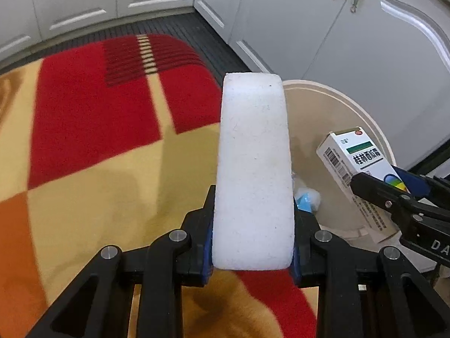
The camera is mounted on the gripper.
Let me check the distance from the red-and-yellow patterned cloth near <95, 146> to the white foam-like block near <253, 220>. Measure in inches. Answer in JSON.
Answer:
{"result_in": 5.6}
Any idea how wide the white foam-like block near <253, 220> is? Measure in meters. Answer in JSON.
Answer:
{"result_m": 0.027}
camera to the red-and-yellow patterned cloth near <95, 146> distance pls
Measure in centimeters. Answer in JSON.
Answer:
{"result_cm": 15.0}
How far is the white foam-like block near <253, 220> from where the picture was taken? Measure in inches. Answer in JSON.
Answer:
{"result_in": 3.0}
